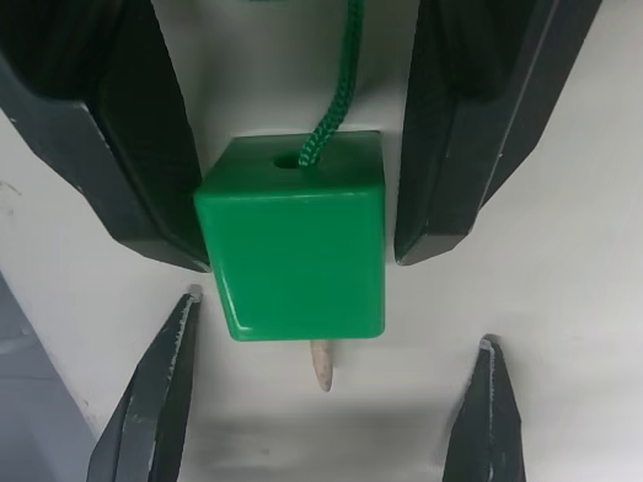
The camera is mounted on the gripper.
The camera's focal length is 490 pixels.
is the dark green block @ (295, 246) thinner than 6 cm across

yes

